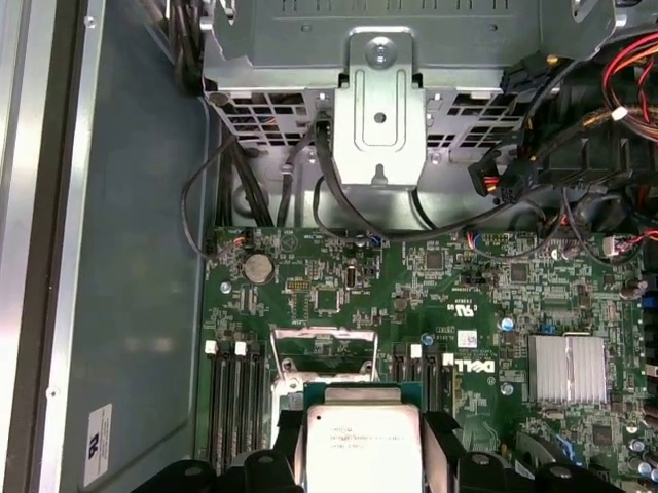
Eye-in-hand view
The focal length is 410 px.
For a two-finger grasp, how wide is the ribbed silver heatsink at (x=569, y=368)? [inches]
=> Approximately 1.9 in.
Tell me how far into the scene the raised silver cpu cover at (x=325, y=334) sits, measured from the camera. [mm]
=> Approximately 282 mm.
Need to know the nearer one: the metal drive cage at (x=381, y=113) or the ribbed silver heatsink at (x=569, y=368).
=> The metal drive cage.
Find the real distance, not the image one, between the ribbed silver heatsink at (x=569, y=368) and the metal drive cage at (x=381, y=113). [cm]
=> Approximately 20.3 cm.
